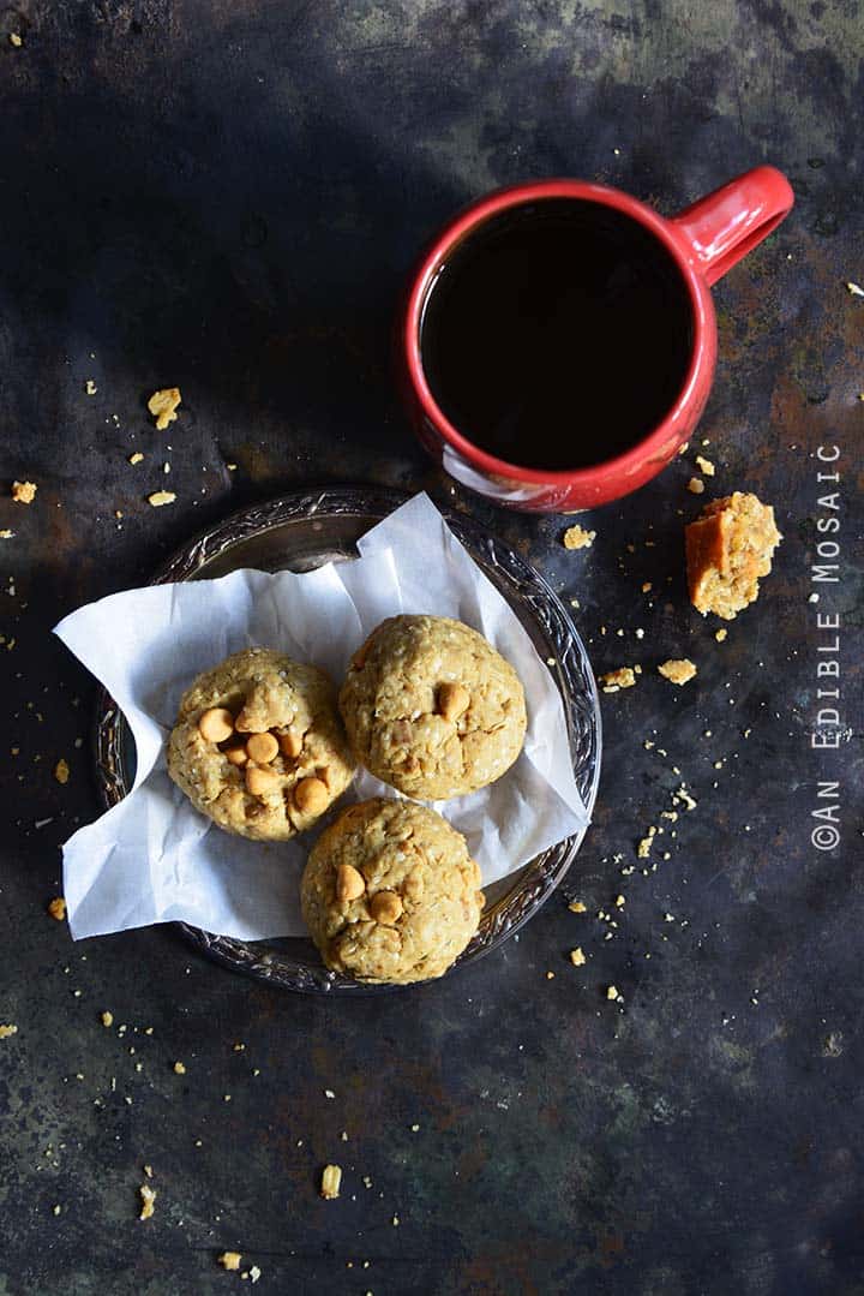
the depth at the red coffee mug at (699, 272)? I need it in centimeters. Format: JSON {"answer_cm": 49.1}
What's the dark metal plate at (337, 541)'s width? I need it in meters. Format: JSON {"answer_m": 0.160}
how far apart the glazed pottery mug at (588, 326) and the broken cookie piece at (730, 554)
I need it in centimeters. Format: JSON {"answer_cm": 9.7}
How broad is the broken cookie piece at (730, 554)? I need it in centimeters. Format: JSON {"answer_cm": 2.9}
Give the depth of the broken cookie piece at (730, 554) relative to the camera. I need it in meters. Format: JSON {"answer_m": 0.564}
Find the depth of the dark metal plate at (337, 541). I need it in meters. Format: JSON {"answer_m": 0.564}
